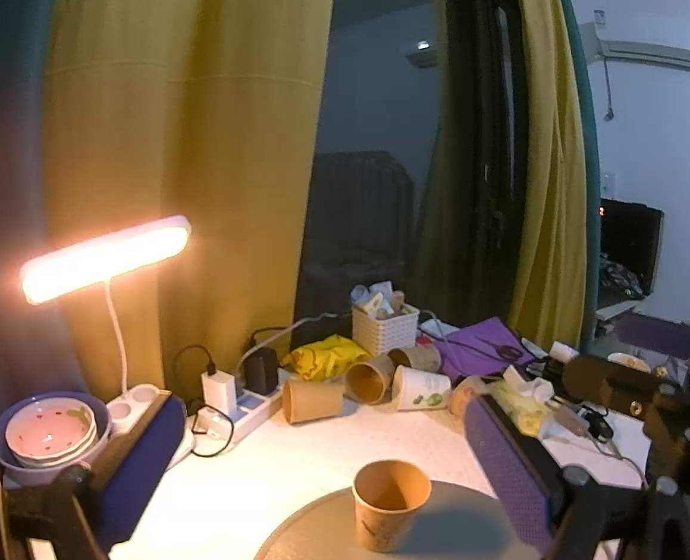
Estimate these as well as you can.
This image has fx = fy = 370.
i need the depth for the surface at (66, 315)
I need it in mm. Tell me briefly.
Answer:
It's 330 millimeters away.
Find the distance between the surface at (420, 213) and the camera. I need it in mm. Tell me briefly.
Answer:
Somewhere near 1272 millimeters.
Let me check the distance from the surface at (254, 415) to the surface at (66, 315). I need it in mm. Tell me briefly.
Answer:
Just about 291 millimeters.
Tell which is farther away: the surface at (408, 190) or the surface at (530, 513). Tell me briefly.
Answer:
The surface at (408, 190), by depth.
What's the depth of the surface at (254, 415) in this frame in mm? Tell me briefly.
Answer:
I'd say 483 millimeters.
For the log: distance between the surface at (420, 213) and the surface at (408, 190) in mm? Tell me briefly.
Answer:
Best guess: 107 millimeters.
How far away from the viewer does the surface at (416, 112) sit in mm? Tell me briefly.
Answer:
1143 millimeters or so.
